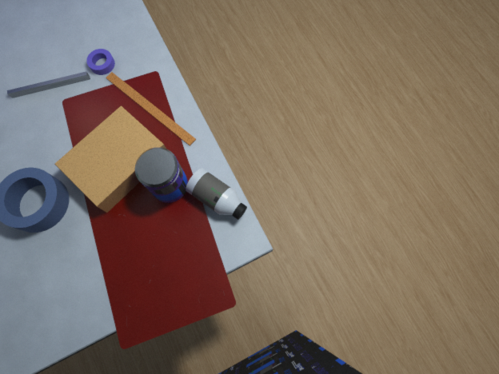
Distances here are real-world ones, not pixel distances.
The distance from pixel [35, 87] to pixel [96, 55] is 0.14 metres.
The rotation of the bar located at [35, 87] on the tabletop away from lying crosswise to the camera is 16 degrees.
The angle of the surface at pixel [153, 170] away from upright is 90 degrees.
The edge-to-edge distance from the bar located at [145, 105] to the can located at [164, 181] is 0.06 metres.
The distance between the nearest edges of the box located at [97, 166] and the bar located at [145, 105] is 0.03 metres.
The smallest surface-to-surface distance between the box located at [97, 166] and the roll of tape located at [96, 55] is 0.12 metres.
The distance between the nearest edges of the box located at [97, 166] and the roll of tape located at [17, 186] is 0.02 metres.
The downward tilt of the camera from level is 73 degrees.
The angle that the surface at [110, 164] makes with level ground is 0 degrees.
